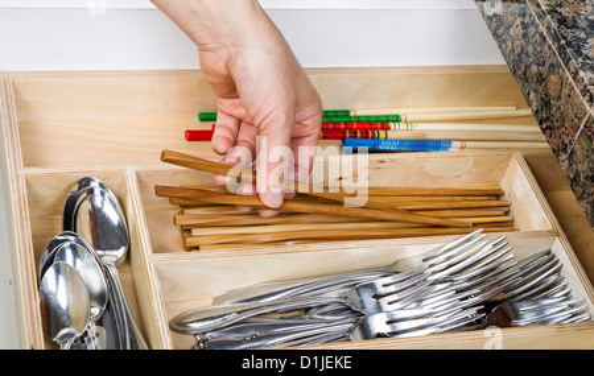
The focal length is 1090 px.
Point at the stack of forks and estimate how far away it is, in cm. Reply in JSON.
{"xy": [396, 301], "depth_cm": 66.5}
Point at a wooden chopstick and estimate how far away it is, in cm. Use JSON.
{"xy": [331, 235], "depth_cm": 69.9}
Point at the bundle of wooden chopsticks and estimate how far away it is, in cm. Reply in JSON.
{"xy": [326, 211], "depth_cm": 70.4}
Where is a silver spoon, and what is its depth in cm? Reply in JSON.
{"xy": [108, 250], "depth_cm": 67.2}
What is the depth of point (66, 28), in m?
0.76
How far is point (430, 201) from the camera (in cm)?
73.9
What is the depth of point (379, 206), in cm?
71.4
